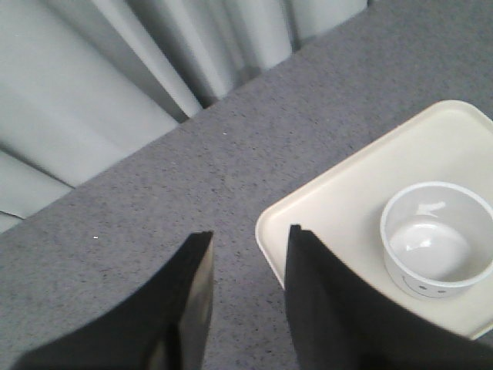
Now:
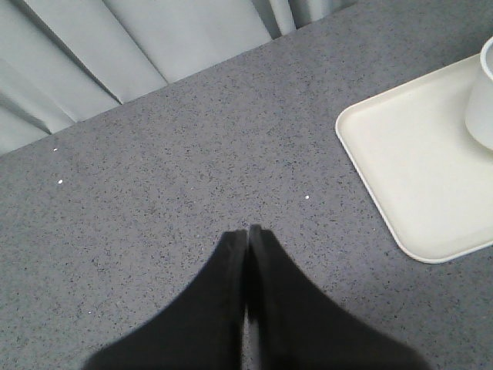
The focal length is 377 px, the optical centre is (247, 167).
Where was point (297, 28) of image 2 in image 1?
[204, 107]
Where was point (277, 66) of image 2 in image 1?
[188, 158]
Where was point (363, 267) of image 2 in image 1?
out of view
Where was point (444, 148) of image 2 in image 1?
[364, 249]
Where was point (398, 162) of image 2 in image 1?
hidden
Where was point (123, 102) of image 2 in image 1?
[24, 218]
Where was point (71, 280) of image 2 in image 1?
out of view
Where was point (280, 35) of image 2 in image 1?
[186, 119]
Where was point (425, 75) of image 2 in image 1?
[335, 161]
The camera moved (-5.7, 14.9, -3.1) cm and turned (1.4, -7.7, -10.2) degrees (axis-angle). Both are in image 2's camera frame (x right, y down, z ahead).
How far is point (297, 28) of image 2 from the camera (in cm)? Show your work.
Match in image 1: (204, 107)
Lens distortion: small
Corrected for the turn = (204, 107) rotated by (-1.4, 7.7, 10.2) degrees = (265, 114)
Disparity in y = 114 − 28 = 86 px
Pixels from centre = 114 − 167 = -53 px
Depth = (focal length × move down − pixels from centre × move ahead) ÷ disparity = (377 × 14.9 − (-53) × (-3.1)) ÷ 86 = (5617.3 − 164.3) ÷ 86 = 5453 ÷ 86 = 63.4 cm
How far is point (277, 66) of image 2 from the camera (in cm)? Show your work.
Match in image 1: (188, 158)
Lens distortion: small
Corrected for the turn = (188, 158) rotated by (-1.4, 7.7, 10.2) degrees = (241, 162)
Disparity in y = 162 − 66 = 96 px
Pixels from centre = 162 − 167 = -5 px
Depth = (focal length × move down − pixels from centre × move ahead) ÷ disparity = (377 × 14.9 − (-5) × (-3.1)) ÷ 96 = (5617.3 − 15.5) ÷ 96 = 5601.8 ÷ 96 = 58.4 cm
